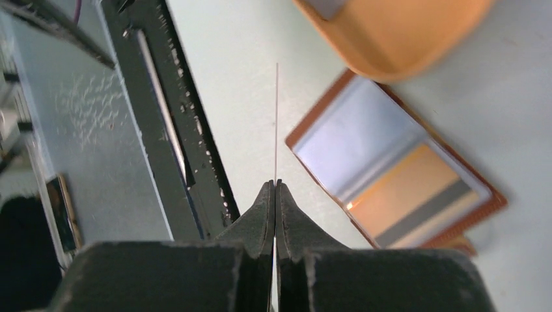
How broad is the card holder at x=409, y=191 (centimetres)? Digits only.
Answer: 10.1
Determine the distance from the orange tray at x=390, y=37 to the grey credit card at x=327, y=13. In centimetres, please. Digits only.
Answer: 6.0
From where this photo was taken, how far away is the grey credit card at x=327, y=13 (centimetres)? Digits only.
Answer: 24.4
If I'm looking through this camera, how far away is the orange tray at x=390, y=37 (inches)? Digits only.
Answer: 8.8
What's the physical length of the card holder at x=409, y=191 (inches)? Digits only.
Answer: 6.2
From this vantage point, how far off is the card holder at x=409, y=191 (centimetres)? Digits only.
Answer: 22.3
